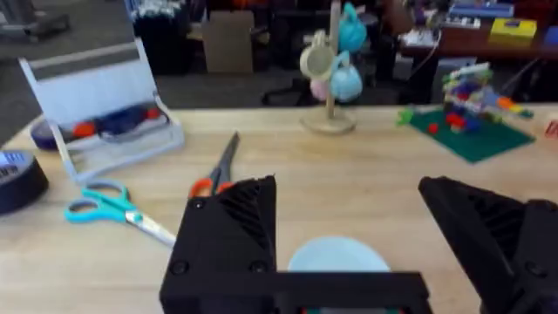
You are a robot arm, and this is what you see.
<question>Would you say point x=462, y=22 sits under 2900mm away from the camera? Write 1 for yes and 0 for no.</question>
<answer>1</answer>
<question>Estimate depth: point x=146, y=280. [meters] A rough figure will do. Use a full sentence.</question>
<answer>Point x=146, y=280 sits 0.35m from the camera.</answer>
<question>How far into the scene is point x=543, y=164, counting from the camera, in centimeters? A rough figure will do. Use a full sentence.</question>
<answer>The camera is separated from point x=543, y=164 by 51cm.</answer>
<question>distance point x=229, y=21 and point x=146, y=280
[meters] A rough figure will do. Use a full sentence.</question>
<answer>Point x=229, y=21 and point x=146, y=280 sit about 2.92m from each other.</answer>
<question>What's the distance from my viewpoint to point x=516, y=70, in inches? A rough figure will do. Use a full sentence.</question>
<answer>Point x=516, y=70 sits 103in from the camera.</answer>
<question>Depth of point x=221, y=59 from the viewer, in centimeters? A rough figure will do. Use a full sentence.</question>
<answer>The distance from the camera to point x=221, y=59 is 309cm.</answer>
